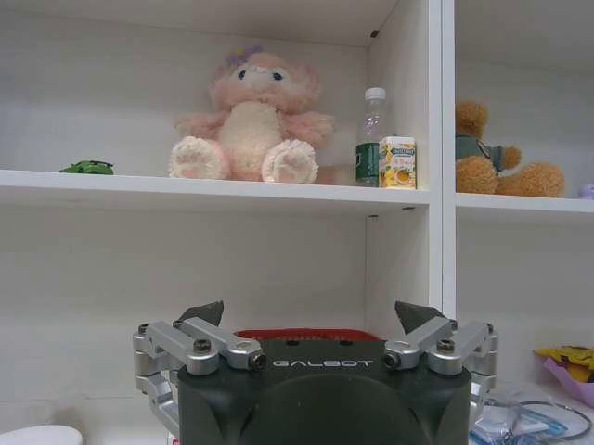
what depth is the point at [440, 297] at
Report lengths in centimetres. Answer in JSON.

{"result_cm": 46.4}

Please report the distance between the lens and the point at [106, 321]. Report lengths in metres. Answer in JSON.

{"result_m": 0.626}

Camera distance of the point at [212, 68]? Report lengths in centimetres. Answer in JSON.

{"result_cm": 67.4}

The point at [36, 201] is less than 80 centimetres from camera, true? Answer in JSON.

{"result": true}

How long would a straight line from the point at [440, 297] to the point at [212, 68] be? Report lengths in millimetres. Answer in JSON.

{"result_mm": 556}

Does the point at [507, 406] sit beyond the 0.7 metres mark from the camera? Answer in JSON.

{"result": false}

